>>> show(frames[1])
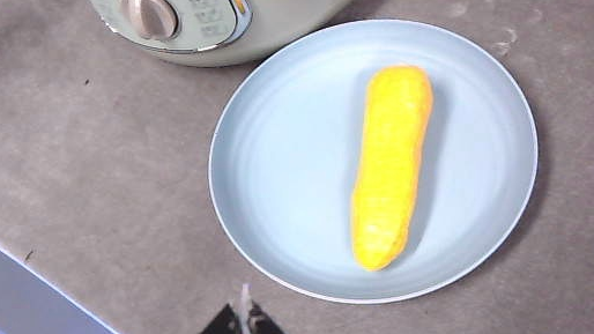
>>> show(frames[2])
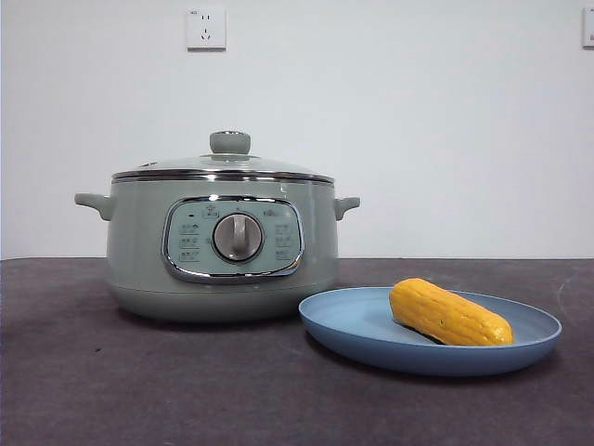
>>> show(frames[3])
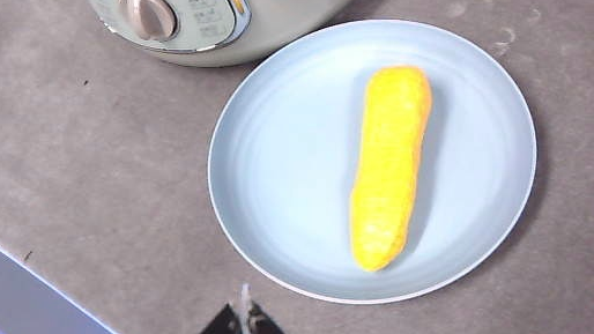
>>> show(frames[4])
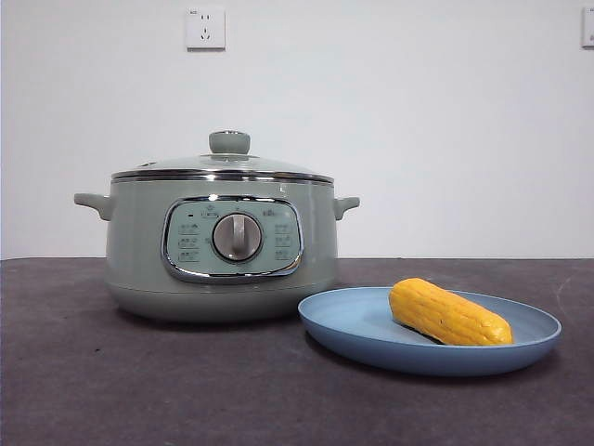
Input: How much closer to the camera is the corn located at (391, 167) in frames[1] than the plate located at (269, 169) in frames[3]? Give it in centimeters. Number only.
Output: 5.6
